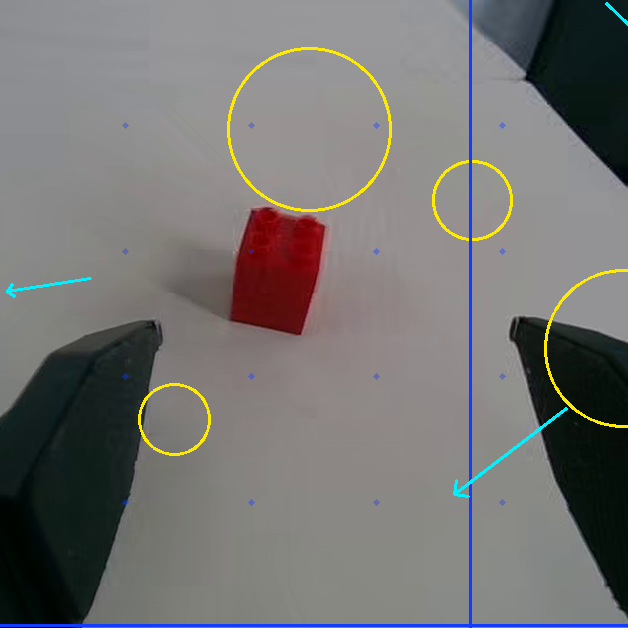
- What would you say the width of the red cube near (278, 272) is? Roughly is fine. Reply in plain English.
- The red cube near (278, 272) is approximately 3 cm in width.
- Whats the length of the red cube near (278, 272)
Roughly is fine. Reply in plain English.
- The longest visible dimension of the red cube near (278, 272) is 5 cm.
